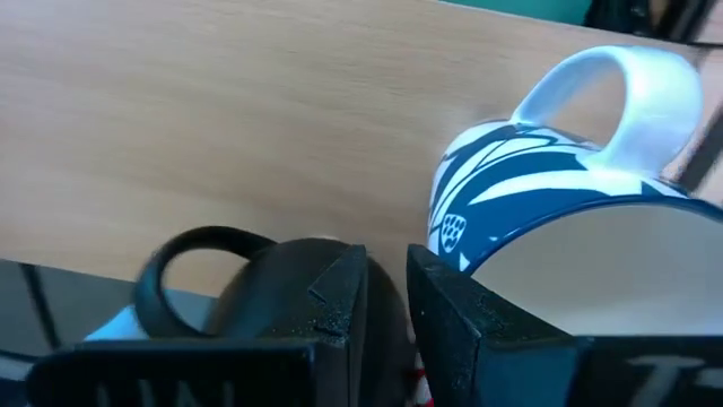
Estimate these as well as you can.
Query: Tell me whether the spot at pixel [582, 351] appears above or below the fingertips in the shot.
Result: below
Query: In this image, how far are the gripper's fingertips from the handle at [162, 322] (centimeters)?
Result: 9.4 centimeters
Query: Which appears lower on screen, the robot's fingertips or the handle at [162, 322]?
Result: the handle at [162, 322]
